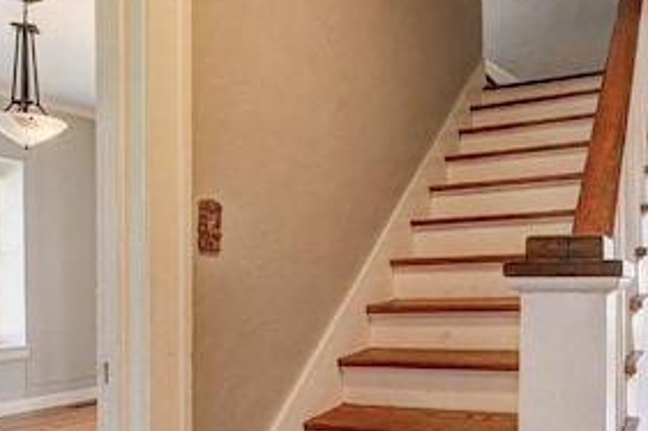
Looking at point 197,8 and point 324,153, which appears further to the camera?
point 324,153

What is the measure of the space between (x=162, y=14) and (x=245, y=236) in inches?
23.2

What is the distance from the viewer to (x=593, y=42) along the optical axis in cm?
492

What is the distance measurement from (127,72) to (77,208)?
5.14 m

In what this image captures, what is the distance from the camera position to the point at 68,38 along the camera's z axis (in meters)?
4.84

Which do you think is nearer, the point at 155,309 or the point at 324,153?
the point at 155,309

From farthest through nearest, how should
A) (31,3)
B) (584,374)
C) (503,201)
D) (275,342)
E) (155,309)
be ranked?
1. (31,3)
2. (503,201)
3. (275,342)
4. (155,309)
5. (584,374)

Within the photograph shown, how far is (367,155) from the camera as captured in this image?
2.65 metres

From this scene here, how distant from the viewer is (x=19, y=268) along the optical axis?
597cm

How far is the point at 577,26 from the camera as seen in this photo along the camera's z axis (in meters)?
4.98

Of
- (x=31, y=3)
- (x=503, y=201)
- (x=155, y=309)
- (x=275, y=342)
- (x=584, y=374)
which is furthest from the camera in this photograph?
(x=31, y=3)

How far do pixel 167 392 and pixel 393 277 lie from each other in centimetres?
135

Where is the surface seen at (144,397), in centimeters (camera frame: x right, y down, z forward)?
(-39, 40, 152)

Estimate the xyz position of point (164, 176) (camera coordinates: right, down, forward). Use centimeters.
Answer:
(-35, -8, 161)

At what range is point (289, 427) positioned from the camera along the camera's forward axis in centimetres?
202

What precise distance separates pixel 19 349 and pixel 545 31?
16.0 feet

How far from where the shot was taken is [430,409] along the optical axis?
2153 millimetres

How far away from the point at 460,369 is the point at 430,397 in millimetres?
163

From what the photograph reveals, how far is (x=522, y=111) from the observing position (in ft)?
11.5

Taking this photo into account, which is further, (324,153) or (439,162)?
(439,162)

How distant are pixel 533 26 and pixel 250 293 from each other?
13.3ft

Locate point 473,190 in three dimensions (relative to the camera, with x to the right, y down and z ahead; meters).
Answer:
(0.66, -0.10, 2.95)

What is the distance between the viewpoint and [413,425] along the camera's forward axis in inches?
78.0
